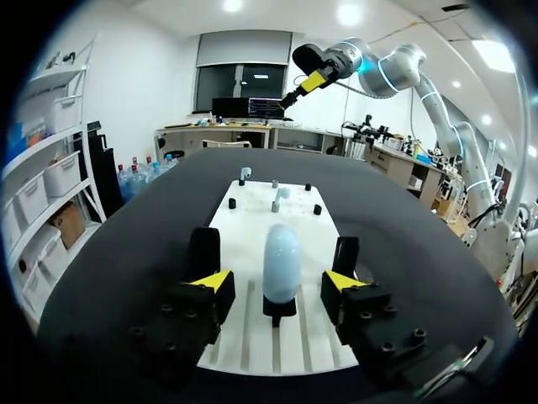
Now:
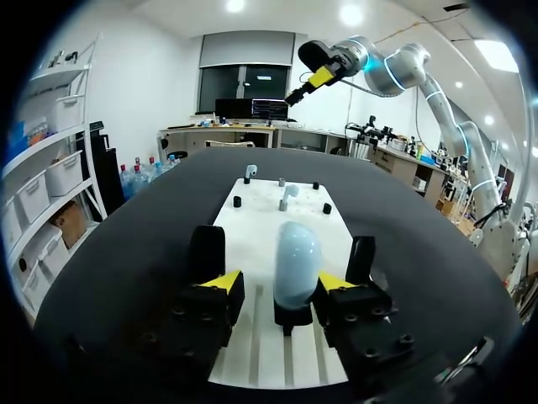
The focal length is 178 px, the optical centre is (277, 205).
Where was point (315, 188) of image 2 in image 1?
[307, 189]
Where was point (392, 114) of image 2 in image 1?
[388, 113]
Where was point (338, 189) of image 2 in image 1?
[329, 191]
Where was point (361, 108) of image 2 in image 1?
[357, 108]
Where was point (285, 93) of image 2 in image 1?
[281, 92]
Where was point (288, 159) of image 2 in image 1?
[283, 161]
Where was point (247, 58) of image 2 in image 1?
[244, 57]
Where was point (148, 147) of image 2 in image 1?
[145, 147]
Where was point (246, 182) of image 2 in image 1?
[241, 184]
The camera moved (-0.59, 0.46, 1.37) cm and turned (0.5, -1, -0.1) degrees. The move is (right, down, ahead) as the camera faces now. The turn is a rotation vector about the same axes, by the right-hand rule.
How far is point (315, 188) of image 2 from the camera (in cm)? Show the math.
In image 1: (307, 189)
Lens distortion: small
With the camera's turn undone = (307, 189) rotated by (-0.5, 1, 0.1) degrees = (310, 191)
Shift in x = 310 - 315 = -5 px, too small to triangulate
Estimated depth ≈ 30.4 cm
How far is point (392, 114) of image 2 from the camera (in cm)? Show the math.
In image 1: (388, 113)
Lens distortion: too large to triangulate
Estimated depth ≈ 223.2 cm
